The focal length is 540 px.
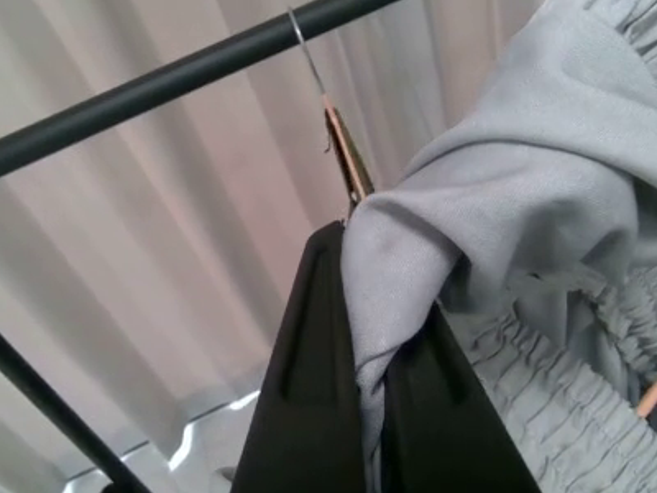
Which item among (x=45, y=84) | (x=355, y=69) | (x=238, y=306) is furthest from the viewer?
(x=238, y=306)

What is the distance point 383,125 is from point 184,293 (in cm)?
63.5

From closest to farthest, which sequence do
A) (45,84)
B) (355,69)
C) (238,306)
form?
(45,84)
(355,69)
(238,306)

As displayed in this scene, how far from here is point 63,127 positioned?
1.251 ft

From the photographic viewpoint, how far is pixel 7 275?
109.2 centimetres

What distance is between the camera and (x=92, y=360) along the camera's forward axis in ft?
4.164

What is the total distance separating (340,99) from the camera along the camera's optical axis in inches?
45.95

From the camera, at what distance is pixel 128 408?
1365 millimetres

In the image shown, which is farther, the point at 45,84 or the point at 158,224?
the point at 158,224

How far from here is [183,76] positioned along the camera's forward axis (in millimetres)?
400

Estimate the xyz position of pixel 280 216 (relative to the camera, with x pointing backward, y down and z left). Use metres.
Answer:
(-1.300, -0.074, 0.119)

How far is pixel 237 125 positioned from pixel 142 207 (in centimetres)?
28.1

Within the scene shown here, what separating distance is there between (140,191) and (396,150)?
0.600m

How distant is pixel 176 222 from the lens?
121.3 cm

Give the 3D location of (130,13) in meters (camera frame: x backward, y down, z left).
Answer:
(-0.961, -0.427, 0.363)

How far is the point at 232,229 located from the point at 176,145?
0.247 meters

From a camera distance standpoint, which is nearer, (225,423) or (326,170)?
(326,170)

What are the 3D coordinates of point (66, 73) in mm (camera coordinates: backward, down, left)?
(-951, -317, 479)

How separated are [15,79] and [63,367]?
66.6 cm

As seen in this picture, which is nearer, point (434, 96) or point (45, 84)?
point (45, 84)

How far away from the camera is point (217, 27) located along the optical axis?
1027mm

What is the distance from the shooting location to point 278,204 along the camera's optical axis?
1283mm

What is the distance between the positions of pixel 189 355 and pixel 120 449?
38.1cm
